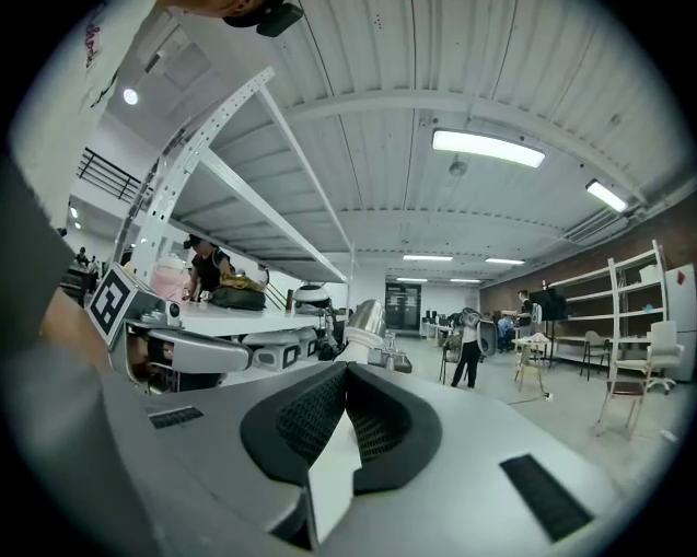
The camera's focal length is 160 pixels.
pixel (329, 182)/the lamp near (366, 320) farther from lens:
pixel (329, 182)
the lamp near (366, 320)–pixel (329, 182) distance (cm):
248.9
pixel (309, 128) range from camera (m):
1.365
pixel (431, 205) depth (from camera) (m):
2.433
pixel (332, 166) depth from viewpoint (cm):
190.7
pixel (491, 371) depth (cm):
233.9
